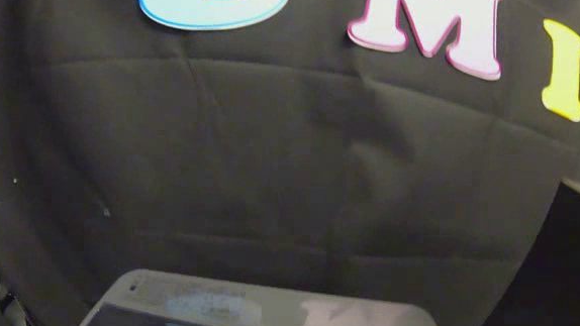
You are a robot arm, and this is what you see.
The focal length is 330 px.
1. how far away is the black cloth wall at pixel [237, 150] from the surface at [57, 291]
In meters, please. Digits only.
0.686
2. What distance separates the black cloth wall at pixel [237, 150] from the camera? In meters, please. Digits only.
0.613
3. Depth comparison between the surface at [334, 257] and the surface at [380, 29]: which is farther?
surface at [334, 257]
4. Work out how far the surface at [57, 291] is from the camera's viewpoint. In meters, please. Digits only.
0.683
5. Quick one: depth of the surface at [298, 210]? In meters, please. Digits only.
0.653
